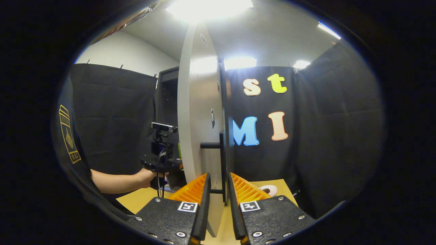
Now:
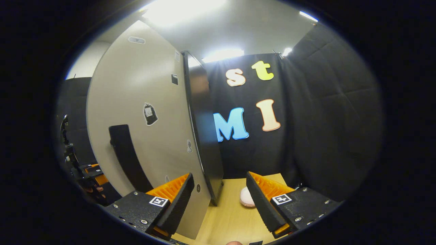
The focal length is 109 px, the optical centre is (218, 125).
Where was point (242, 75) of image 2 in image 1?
[258, 86]
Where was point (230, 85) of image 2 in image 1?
[246, 94]
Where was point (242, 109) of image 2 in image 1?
[255, 118]
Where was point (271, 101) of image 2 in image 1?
[282, 113]
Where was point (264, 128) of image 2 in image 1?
[273, 138]
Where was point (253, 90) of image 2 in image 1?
[267, 101]
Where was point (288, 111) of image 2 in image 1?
[296, 124]
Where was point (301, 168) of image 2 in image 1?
[302, 177]
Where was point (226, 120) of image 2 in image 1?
[239, 127]
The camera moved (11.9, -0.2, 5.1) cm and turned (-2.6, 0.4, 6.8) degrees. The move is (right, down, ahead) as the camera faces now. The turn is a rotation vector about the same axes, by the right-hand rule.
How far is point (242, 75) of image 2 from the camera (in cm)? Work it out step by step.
Match in image 1: (258, 86)
Lens distortion: too large to triangulate
Estimated depth: about 100.7 cm
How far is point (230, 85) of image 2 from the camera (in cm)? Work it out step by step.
Match in image 1: (246, 94)
Lens distortion: too large to triangulate
Estimated depth: about 101.4 cm
